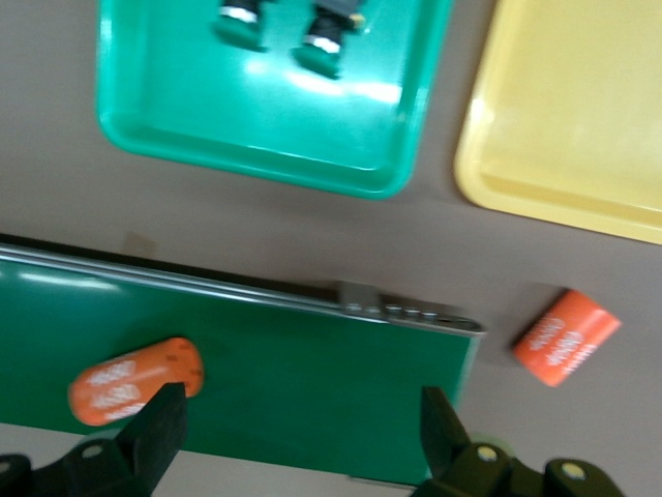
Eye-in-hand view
| the point at 81,467 vs the point at 500,199 closest | point at 81,467 |
| depth at the point at 141,111 (centimetres) | 32.8 |
| the point at 451,145 observed depth (centimetres) | 33.4 |
| the point at 85,120 observed depth (centimetres) | 33.3 |
| camera depth of the point at 264,99 (centimetres) | 32.7 |
| 3D dist the point at 85,120 to the point at 264,99 (centimetres) | 15.2 |
| the point at 141,111 ↔ the point at 40,186 distance (centimetres) | 11.7 |
